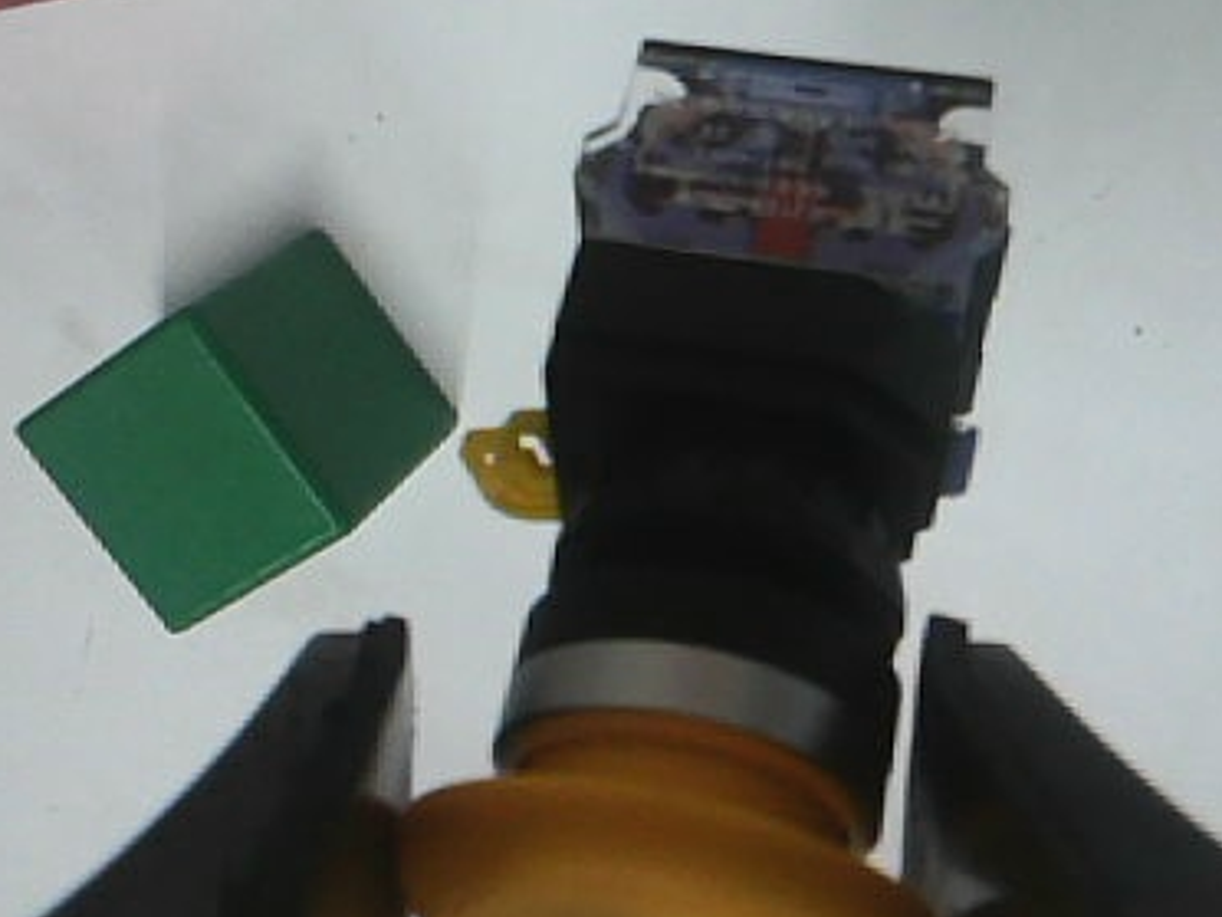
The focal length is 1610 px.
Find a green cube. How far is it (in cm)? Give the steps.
Position in the image: (238, 438)
Endpoints: (99, 537), (393, 327)
Apparent size = √((393 - 99)² + (537 - 327)²) = 361 px
True size ≈ 6.3 cm
Depth = focal length · true size / apparent size = 1610 · 6.3 / 361 = 28.1 cm
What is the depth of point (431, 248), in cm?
29.7
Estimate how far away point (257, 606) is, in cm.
34.4
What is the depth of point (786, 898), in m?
0.09
